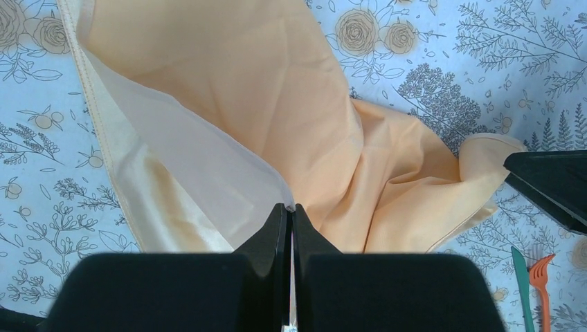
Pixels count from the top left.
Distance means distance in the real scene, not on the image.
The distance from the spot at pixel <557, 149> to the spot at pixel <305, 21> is 29.4cm.
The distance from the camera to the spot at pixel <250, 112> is 24.8cm.
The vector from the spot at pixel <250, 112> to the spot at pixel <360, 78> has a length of 10.3cm.
